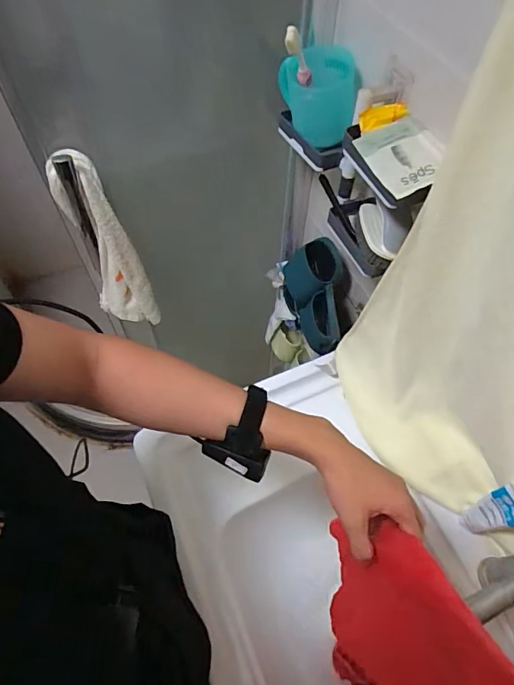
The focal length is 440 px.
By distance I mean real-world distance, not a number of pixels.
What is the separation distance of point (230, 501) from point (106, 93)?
86.1 cm

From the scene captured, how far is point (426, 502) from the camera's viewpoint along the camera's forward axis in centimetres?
68.3

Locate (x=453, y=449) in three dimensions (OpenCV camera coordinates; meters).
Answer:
(0.297, 0.162, 0.666)

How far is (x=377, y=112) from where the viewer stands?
0.55 m

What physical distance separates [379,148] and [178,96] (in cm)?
51.3

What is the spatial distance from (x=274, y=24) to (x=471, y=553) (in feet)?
2.67

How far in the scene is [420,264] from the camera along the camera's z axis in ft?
1.86

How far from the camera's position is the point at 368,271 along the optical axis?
61.6cm

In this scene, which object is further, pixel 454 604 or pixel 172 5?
pixel 172 5

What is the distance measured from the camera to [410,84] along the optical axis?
20.91 inches

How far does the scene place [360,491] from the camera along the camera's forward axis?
0.42 metres

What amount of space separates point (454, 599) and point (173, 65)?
34.44 inches

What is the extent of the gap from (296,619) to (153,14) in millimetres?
1004

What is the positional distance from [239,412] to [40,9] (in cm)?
93.9

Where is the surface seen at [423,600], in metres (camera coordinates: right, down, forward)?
(0.135, 0.209, 0.359)

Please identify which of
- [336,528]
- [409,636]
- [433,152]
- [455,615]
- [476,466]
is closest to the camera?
[455,615]

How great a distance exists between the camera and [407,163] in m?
0.50

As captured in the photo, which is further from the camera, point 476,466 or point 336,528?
point 476,466

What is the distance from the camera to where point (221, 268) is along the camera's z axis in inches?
41.85

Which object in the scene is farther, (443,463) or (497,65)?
(443,463)

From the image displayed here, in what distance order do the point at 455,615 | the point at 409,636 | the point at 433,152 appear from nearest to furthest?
1. the point at 455,615
2. the point at 409,636
3. the point at 433,152

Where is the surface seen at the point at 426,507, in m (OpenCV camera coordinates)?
(0.264, 0.256, 0.685)

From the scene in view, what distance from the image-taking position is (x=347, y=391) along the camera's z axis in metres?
0.77
